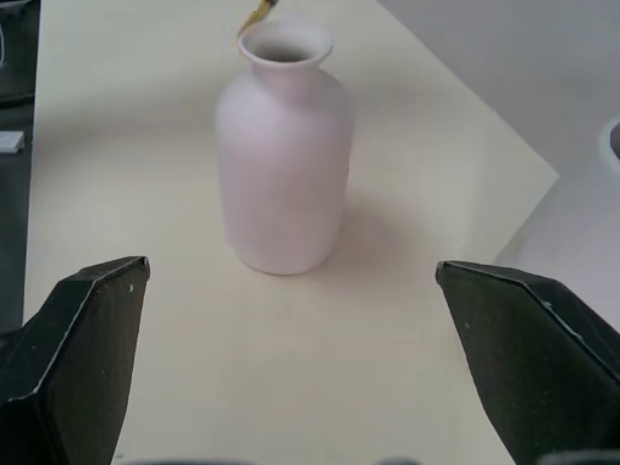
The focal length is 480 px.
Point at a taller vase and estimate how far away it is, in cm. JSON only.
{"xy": [284, 118], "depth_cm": 23.2}
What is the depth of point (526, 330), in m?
0.073
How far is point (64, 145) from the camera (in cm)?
40.7
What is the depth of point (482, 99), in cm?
44.2
